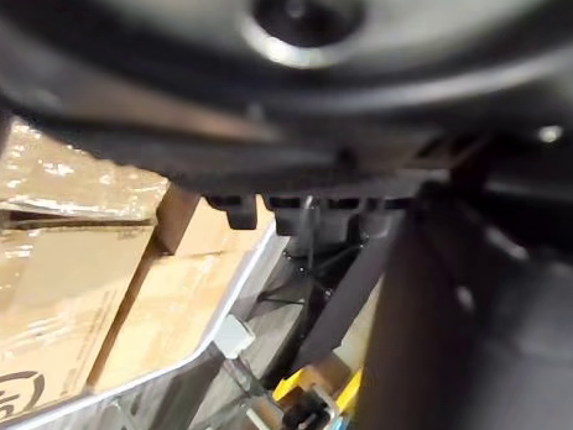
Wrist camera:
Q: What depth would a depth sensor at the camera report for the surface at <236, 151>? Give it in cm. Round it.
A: It's 6 cm away.
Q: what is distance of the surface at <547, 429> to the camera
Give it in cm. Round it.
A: It's roughly 4 cm from the lens.
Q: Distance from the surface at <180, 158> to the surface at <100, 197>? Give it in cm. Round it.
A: That's roughly 33 cm.
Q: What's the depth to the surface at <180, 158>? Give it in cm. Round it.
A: Somewhere near 7 cm.
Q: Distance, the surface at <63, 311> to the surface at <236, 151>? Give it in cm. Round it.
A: 43 cm or so.
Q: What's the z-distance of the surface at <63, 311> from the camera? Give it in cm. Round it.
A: 41 cm, roughly.
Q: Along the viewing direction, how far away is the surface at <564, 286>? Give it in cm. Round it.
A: About 4 cm.
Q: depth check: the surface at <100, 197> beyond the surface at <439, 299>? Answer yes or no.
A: yes
